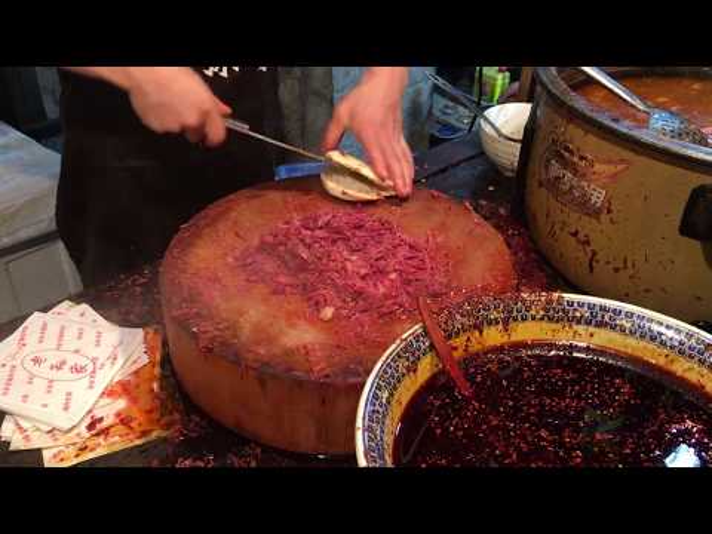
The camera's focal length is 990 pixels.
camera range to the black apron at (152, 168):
5 feet
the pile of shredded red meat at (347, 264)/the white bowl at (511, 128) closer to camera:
the pile of shredded red meat
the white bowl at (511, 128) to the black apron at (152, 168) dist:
2 feet
